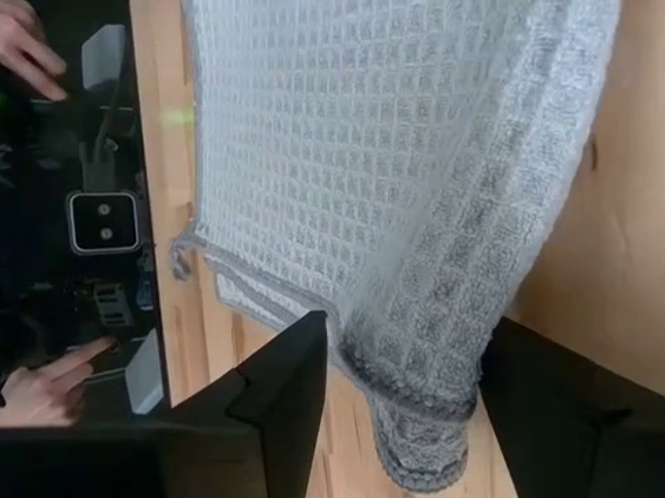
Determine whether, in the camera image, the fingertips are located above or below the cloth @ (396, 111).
Below.
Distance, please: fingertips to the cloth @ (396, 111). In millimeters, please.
59 mm.
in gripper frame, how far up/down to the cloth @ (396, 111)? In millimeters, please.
Up: 48 mm.
